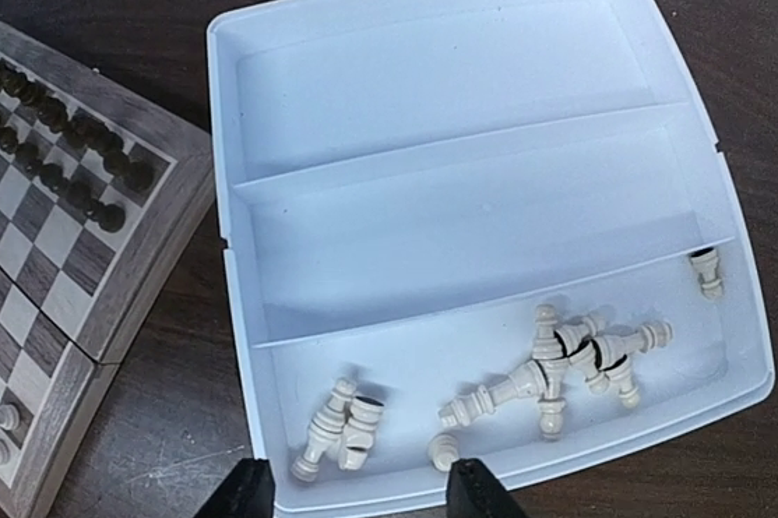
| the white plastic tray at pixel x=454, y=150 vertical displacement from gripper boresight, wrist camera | up: 0.029 m |
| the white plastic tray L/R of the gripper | right |
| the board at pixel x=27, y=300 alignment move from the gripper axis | left: 0.202 m / down: 0.050 m |
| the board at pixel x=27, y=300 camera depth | 0.244 m |
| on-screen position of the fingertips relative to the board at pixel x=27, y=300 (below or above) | below |
